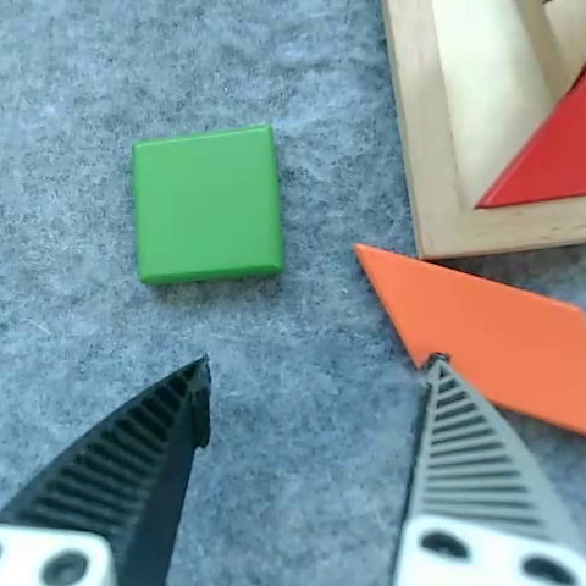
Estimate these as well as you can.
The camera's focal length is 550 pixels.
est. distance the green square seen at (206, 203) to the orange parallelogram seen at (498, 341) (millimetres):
71
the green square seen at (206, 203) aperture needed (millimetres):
35
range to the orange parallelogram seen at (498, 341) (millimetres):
117
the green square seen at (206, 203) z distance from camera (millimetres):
129
